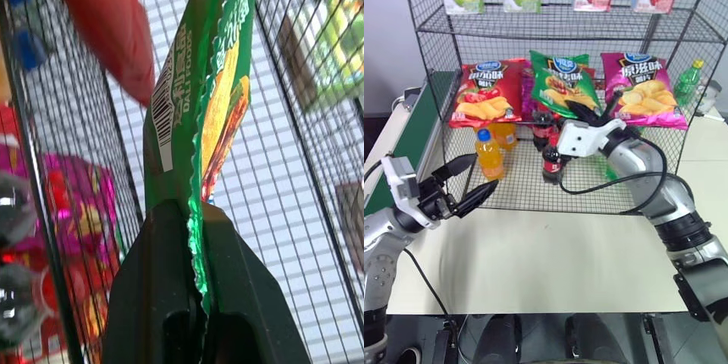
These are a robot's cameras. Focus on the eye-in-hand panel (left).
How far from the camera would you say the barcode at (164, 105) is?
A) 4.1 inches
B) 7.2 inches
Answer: A
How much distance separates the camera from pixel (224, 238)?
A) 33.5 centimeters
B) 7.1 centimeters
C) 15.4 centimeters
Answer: B
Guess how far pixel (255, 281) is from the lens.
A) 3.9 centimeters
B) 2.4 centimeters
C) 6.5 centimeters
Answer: C
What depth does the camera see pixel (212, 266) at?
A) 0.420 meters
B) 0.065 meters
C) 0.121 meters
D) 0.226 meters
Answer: B
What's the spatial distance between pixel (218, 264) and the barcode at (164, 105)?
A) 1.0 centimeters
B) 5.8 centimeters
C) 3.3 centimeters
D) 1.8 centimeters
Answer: B
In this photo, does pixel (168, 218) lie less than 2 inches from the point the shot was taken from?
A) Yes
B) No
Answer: B
